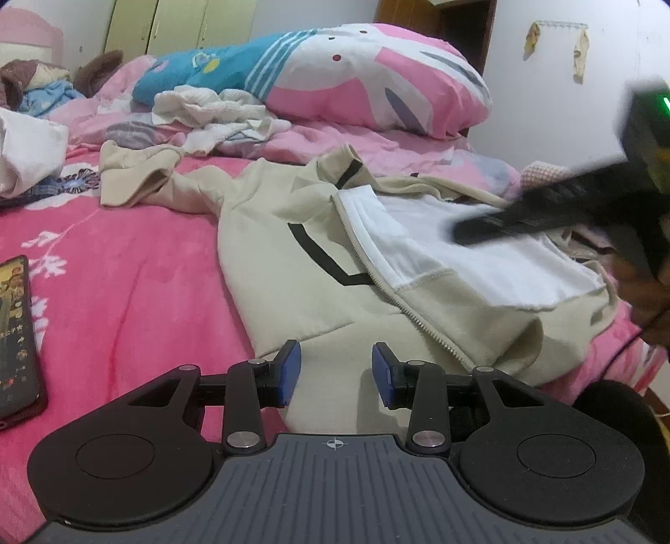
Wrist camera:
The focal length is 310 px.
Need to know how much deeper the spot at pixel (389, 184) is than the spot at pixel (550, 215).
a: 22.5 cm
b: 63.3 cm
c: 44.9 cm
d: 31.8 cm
c
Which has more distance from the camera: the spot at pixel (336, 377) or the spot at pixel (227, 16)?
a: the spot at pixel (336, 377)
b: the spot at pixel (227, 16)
b
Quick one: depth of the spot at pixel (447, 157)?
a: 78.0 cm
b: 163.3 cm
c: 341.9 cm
a
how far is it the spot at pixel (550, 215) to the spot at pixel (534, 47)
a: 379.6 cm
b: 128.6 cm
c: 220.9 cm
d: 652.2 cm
c
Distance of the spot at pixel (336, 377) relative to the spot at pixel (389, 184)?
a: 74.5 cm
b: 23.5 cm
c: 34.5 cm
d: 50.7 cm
d
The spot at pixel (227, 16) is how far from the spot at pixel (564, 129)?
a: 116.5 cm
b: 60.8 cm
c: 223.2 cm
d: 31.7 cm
c
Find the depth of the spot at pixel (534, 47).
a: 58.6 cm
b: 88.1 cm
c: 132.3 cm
c
